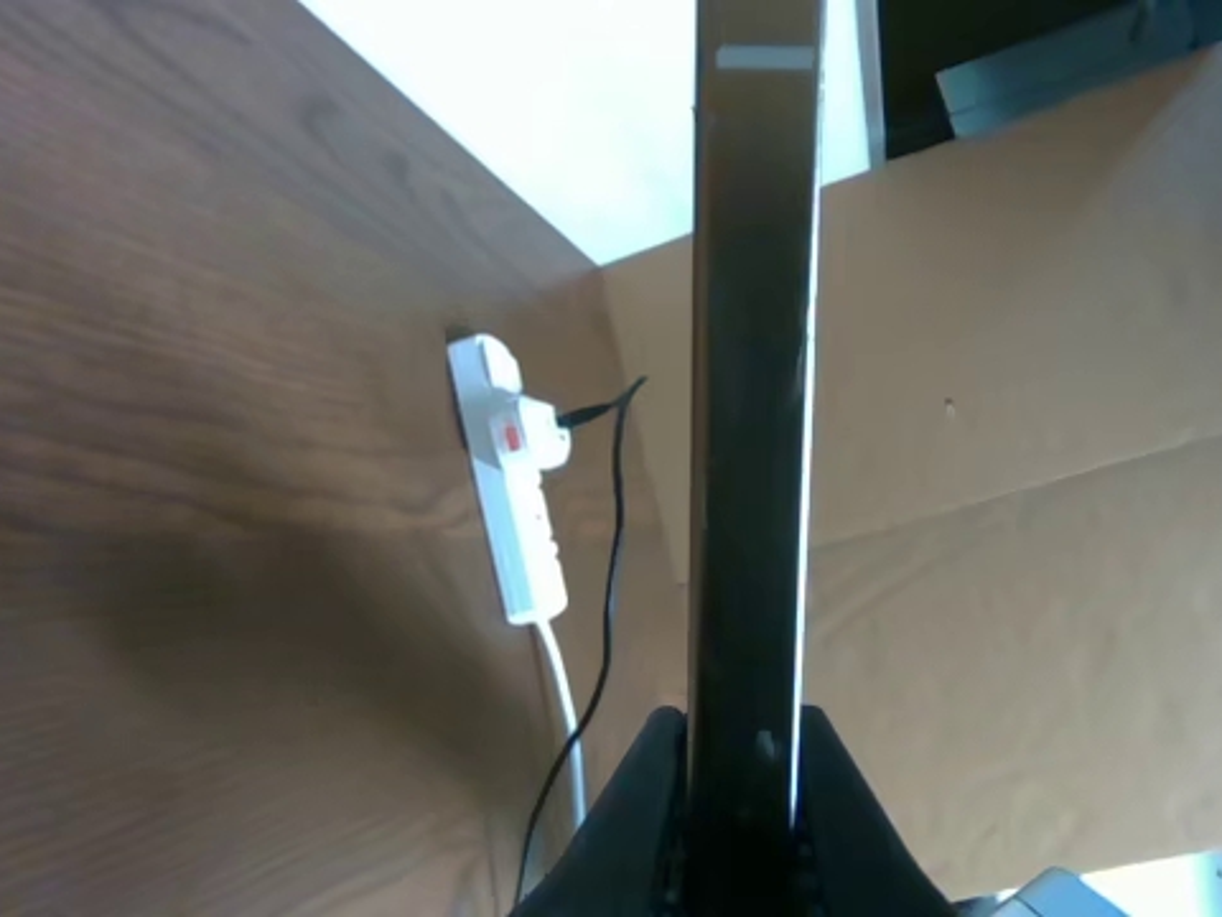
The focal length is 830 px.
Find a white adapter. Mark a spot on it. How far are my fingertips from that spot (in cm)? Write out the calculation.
Where the fingertips would meet: pixel (728, 752), depth: about 9.5 cm
White adapter: pixel (518, 441), depth: about 55.7 cm
Ahead = object depth - fingertip depth = 55.7 - 9.5 = 46.2 cm
Right of the fingertips: about -14.6 cm
Down from the fingertips: about -4.6 cm
Total distance = sqrt(ahead^2 + right^2 + down^2) = sqrt(46.2^2 + (-14.6)^2 + (-4.6)^2) = 48.7 cm
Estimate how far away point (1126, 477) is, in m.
0.876
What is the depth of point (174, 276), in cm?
35.8
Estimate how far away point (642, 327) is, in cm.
101.7
